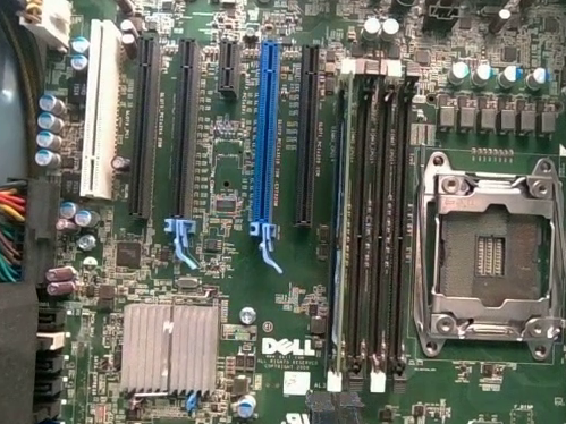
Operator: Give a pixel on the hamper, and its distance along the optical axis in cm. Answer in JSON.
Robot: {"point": null, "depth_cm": null}
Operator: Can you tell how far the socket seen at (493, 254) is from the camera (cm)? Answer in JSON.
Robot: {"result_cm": 21.9}
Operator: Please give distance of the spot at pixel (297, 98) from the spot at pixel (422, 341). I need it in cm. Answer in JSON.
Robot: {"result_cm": 13.9}
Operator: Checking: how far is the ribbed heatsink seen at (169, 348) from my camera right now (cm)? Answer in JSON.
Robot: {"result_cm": 21.8}
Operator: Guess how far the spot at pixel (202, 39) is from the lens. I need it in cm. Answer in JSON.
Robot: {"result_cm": 23.7}
